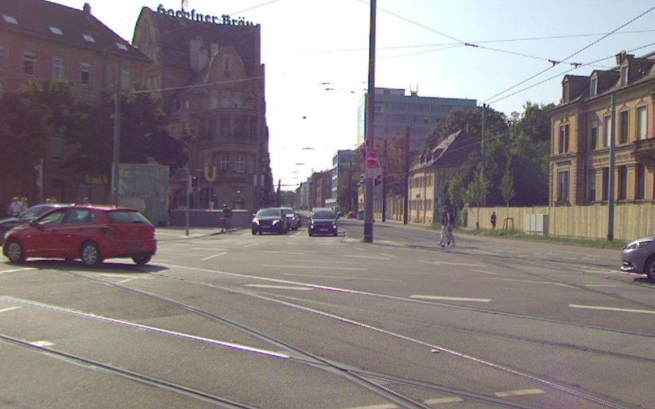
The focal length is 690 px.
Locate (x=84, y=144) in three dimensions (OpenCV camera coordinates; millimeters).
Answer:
(-19221, -4641, 58184)

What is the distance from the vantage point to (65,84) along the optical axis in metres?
55.4

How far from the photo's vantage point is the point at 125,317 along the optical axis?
902cm

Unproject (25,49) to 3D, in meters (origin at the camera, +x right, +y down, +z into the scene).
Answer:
(-25.69, -12.89, 63.28)

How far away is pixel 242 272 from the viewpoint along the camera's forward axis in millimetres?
15192

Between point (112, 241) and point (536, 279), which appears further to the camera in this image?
point (112, 241)

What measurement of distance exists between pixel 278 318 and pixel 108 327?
6.46 feet

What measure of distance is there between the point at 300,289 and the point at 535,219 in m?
34.3

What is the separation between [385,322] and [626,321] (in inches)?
129

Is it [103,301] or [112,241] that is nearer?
[103,301]

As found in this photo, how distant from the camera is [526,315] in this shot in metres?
9.36

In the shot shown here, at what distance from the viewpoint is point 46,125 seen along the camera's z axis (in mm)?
64544

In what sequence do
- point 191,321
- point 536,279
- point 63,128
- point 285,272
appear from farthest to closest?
point 63,128 > point 285,272 > point 536,279 > point 191,321

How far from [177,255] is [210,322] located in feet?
38.1

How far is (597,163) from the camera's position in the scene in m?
55.5

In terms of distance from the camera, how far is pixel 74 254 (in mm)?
17239

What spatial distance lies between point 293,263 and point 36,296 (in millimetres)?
7176

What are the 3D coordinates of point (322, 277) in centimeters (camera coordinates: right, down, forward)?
(-7, 145, 1420)

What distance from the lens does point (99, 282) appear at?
1307 cm

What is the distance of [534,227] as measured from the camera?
4338cm

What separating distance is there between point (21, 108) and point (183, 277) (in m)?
47.3

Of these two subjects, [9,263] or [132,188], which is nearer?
[9,263]

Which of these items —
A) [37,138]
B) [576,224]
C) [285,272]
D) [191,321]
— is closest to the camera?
[191,321]
